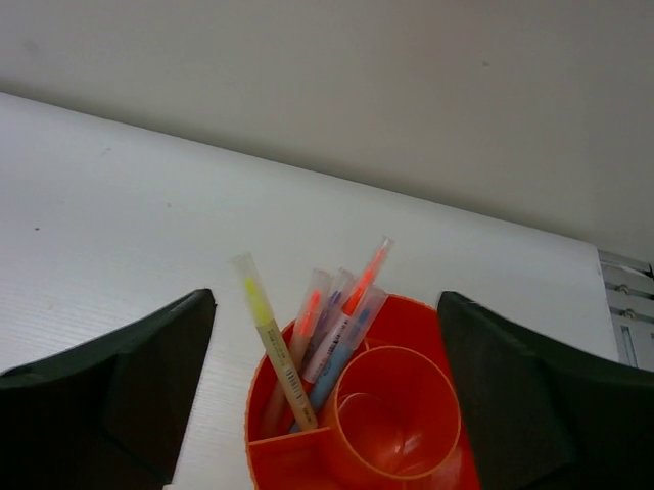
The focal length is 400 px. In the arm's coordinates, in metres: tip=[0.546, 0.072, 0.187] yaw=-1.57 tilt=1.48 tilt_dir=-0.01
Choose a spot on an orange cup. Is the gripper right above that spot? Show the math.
Orange cup: pixel (404, 408)
Where the gripper would land: (300, 380)
Error right in the picture ≈ 0.069 m
Error up in the picture ≈ -0.006 m
Picture right, in the arm's axes = (cos(yaw), sin(yaw)) = (cos(-1.57), sin(-1.57)) = (0.001, -1.000)
Picture up, in the arm's axes = (-sin(yaw), cos(yaw)) = (1.000, 0.001)
Move = error right × picture right + error up × picture up = 0.069 × (0.001, -1.000) + (-0.006) × (1.000, 0.001) = (-0.006, -0.069) m
Target = tip + move = (0.546, 0.072) + (-0.006, -0.069) = (0.540, 0.003) m
Distance to move = √((-0.006)² + (-0.069)²) = 0.069 m
Lined up (within 0.02 m)? 0.069 ≥ 0.02, so no
